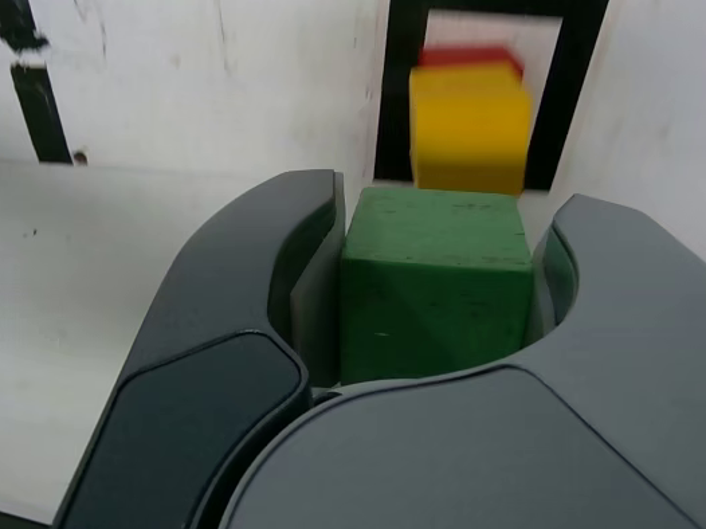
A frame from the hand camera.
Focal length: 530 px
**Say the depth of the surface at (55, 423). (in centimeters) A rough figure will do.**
41 cm

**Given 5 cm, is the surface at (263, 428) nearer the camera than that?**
no

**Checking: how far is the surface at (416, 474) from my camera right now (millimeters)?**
56 mm

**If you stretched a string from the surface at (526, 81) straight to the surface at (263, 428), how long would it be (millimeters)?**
231 mm

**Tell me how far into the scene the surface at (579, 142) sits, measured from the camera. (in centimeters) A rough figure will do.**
26 cm

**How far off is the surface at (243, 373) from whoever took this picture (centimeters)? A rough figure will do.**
7 cm

